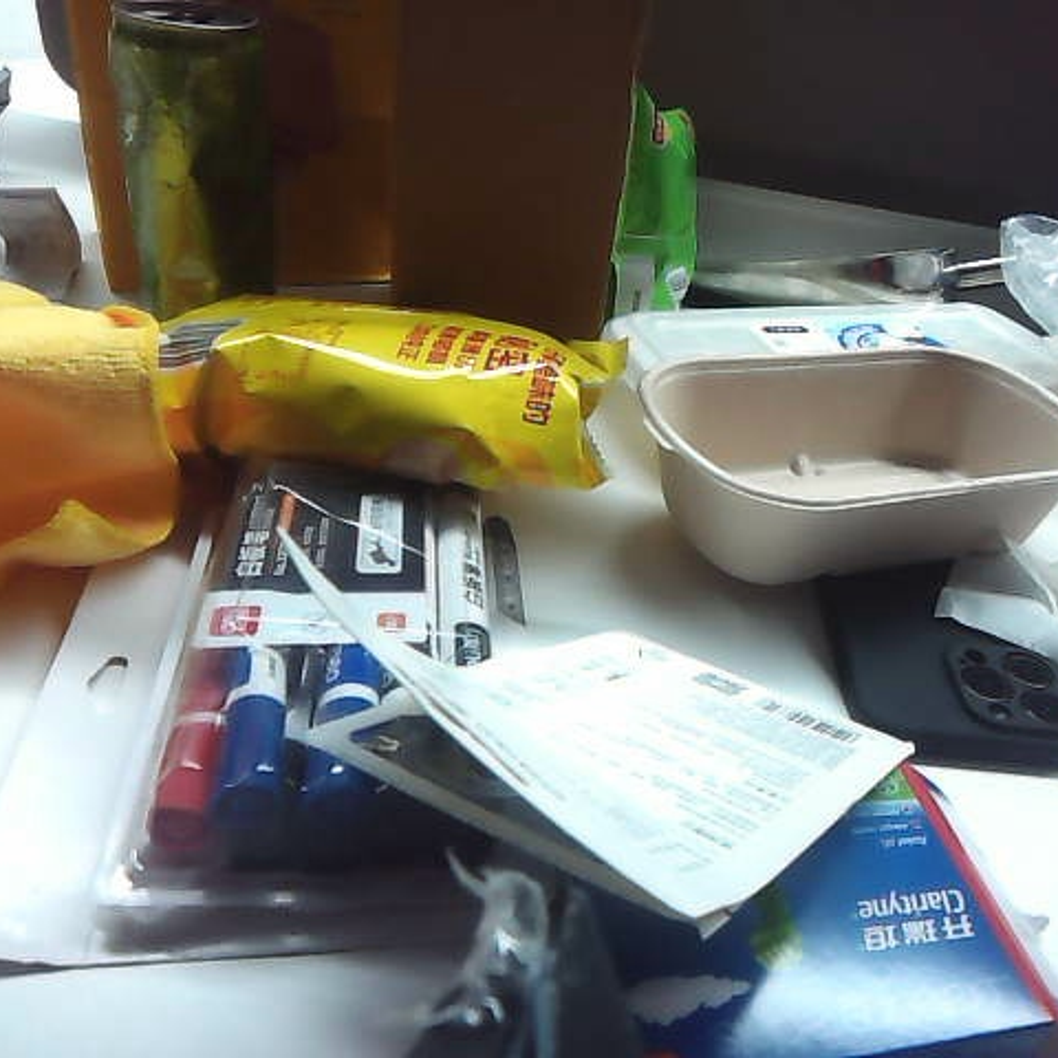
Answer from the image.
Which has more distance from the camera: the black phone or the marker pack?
As for the marker pack and the black phone, the farther away is the black phone.
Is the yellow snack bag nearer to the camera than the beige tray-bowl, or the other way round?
Comparing the beige tray-bowl with the yellow snack bag, the nearer to the camera is the yellow snack bag.
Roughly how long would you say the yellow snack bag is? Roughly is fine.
Tip to tip, the yellow snack bag measures about 13 centimetres.
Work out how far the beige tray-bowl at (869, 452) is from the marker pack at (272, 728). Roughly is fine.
The straight-line distance between the beige tray-bowl and the marker pack is 30 centimetres.
